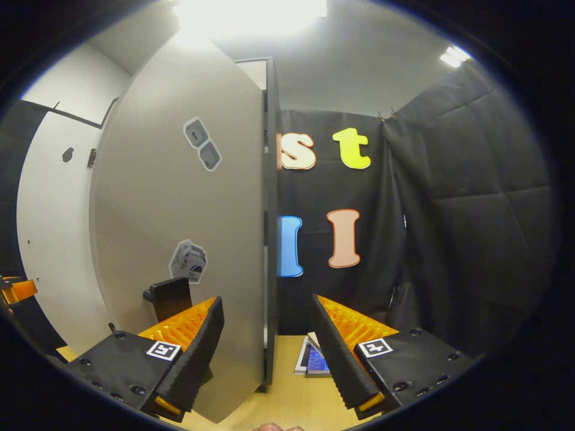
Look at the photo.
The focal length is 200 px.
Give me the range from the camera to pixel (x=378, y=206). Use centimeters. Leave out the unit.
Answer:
84.7
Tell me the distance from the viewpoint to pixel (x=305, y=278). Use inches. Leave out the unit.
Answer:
31.0
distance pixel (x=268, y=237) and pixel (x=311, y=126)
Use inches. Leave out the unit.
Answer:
32.5
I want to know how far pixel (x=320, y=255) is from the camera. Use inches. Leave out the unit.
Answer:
31.6
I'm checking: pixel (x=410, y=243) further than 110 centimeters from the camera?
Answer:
no
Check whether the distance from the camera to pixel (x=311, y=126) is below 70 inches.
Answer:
yes
